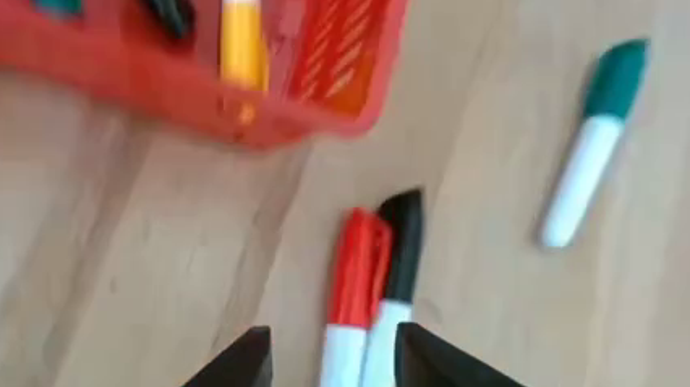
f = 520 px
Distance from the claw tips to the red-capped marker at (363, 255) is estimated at 0.057 m.
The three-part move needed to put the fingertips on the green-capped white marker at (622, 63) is 0.116 m right, 0.054 m up and 0.108 m forward.
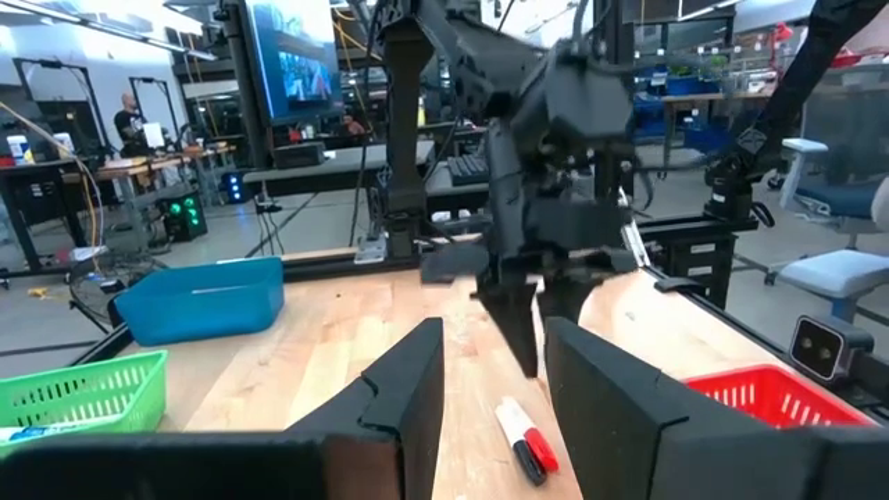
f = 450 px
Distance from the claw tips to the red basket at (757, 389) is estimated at 0.307 m.
